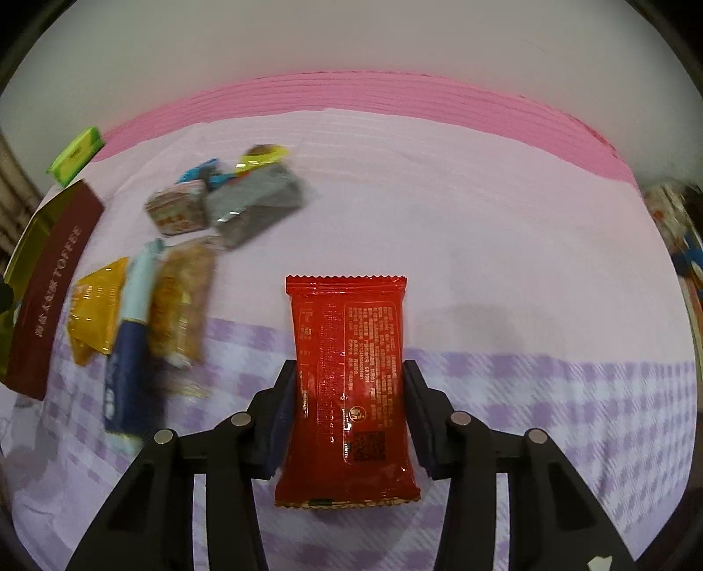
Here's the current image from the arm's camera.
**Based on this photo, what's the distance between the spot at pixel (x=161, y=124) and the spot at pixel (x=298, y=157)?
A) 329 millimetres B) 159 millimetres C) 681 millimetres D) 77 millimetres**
A) 329 millimetres

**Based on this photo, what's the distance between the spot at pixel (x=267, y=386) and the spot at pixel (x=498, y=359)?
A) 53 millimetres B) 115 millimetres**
B) 115 millimetres

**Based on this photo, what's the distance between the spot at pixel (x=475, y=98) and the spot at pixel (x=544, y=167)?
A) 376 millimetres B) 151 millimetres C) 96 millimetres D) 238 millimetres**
B) 151 millimetres

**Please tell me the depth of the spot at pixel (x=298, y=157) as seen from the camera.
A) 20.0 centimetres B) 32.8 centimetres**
A) 20.0 centimetres

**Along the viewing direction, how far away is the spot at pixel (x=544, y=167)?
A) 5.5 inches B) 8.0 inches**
B) 8.0 inches

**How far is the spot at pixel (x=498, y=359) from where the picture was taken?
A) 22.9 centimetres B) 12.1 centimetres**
B) 12.1 centimetres

